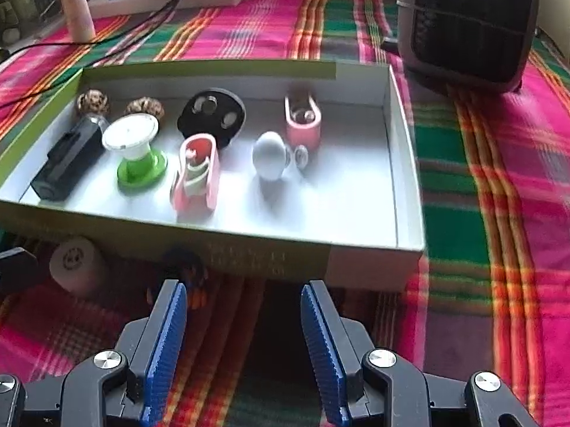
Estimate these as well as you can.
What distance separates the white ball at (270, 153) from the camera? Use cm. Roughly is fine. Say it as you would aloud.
nineteen centimetres
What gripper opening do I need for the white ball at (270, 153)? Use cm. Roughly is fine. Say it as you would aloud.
two centimetres
